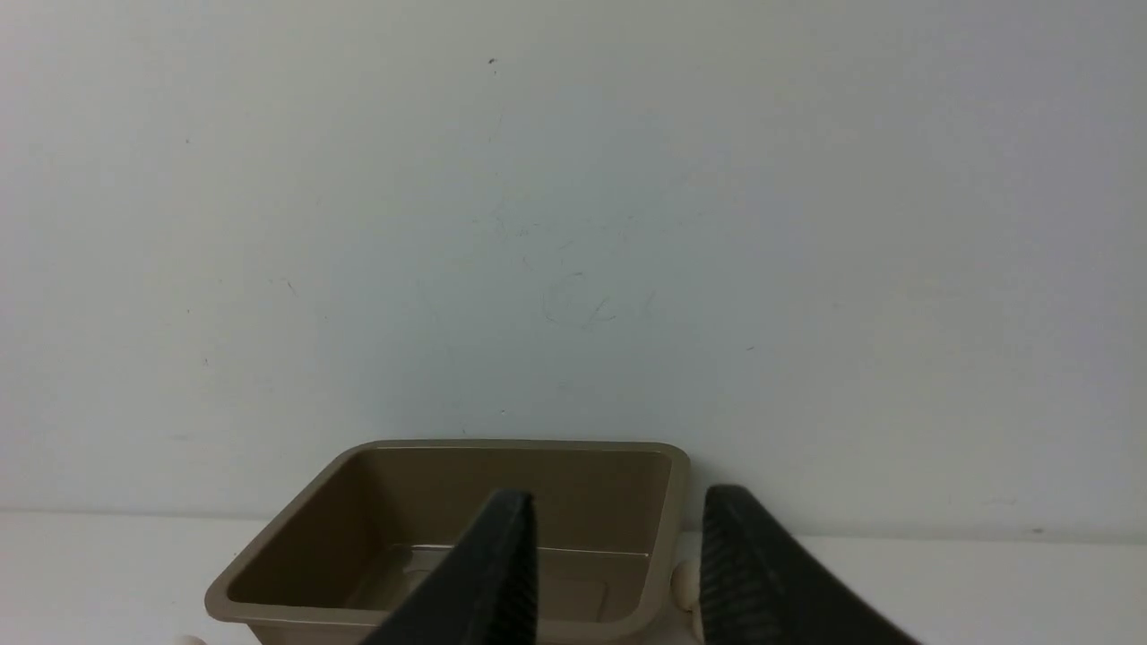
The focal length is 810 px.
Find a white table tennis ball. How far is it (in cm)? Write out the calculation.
Position in the image: (683, 594)
Endpoints: (685, 560), (685, 609)
Apparent size = 609 - 560 = 49 px
Real size: about 3.5 cm
Distance from the camera = focal length * real size / apparent size = 810 * 3.5 / 49 = 57.9 cm
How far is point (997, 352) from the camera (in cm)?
59.9
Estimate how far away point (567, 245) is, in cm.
62.8
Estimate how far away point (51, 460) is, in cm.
83.2
